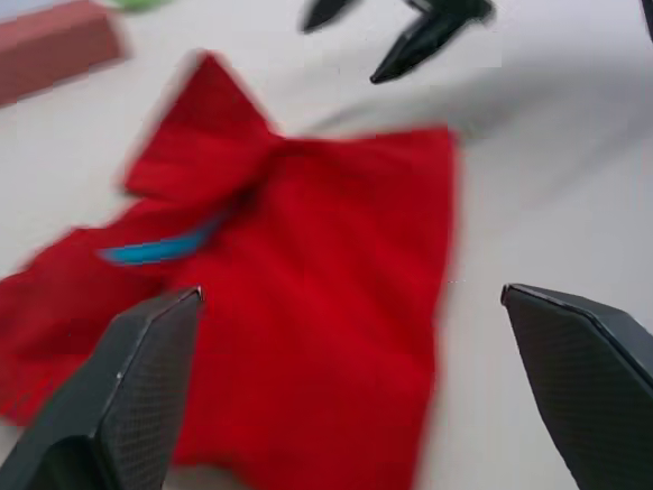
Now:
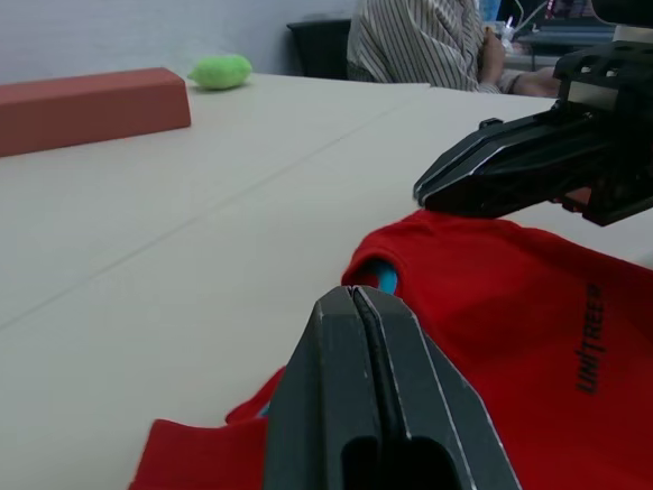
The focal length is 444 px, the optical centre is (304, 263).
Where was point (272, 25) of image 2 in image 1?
out of view
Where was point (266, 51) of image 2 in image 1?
out of view
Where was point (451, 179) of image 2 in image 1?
moved
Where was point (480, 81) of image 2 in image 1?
out of view
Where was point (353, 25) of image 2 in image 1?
out of view
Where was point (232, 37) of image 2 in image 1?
out of view
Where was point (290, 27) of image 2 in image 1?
out of view
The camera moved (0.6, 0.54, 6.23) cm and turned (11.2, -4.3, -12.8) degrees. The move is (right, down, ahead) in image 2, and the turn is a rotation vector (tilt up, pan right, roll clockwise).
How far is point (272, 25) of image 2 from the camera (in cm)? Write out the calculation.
Same point in image 1: out of view, so can't triangulate
Depth: about 80.2 cm
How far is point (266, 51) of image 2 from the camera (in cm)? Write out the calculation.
Same point in image 1: out of view, so can't triangulate
Depth: about 80.6 cm
